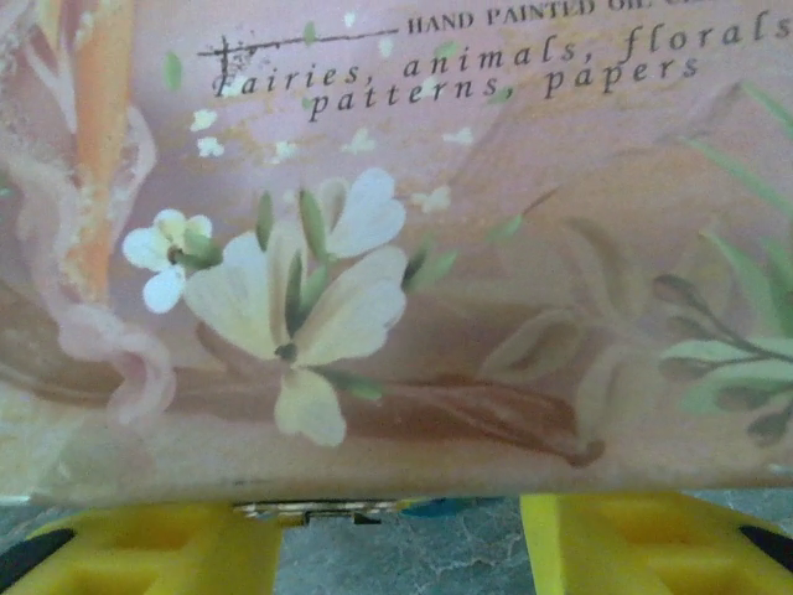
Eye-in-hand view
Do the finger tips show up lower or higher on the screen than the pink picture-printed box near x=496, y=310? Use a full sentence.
In the camera image, the finger tips appear lower than the pink picture-printed box near x=496, y=310.

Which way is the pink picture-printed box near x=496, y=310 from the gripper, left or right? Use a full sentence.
In the photo, the pink picture-printed box near x=496, y=310 is found to the right of the gripper.

